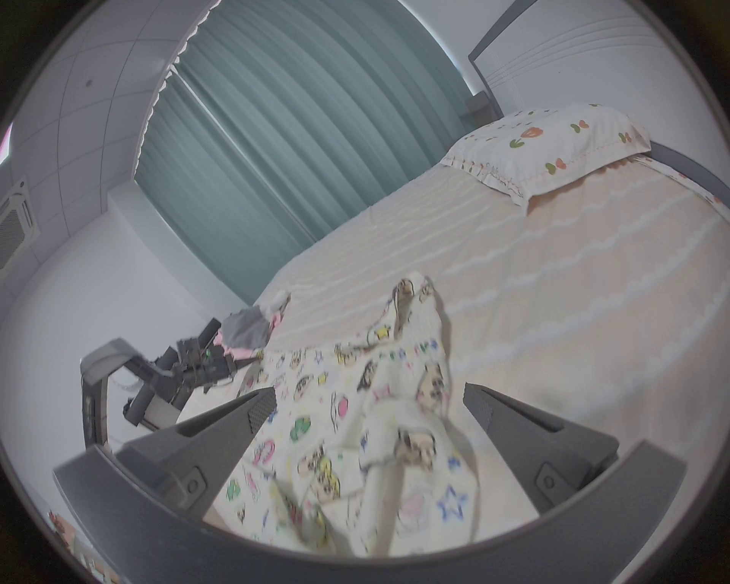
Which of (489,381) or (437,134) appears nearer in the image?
(489,381)

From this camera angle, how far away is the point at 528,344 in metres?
0.151

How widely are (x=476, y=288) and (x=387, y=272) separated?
0.214 meters

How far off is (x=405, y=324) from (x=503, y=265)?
15.6 cm

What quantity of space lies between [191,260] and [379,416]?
3.054 meters

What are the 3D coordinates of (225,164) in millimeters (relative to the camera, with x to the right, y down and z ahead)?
(-1252, -1153, 1338)

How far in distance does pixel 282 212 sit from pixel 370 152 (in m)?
0.906

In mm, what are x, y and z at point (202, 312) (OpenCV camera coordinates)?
(-2100, 256, 2104)

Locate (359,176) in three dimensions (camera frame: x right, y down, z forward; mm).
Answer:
(-38, -858, 1339)

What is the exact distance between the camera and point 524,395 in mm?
125

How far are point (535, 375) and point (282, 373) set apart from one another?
431 millimetres

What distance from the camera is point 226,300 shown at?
2380mm

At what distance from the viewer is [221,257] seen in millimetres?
2059

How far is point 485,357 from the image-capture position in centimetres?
17.4

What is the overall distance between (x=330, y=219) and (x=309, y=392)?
1.514 metres

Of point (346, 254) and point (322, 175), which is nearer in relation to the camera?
point (346, 254)

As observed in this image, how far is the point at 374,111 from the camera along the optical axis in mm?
1025

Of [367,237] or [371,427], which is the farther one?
[367,237]

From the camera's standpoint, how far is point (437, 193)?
1.924 feet

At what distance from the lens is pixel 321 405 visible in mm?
263

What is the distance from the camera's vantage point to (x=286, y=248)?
183.4 centimetres

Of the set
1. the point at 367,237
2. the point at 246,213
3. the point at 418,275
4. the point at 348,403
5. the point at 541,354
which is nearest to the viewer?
the point at 541,354

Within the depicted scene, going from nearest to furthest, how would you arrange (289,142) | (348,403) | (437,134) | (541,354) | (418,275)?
(541,354) < (348,403) < (418,275) < (437,134) < (289,142)
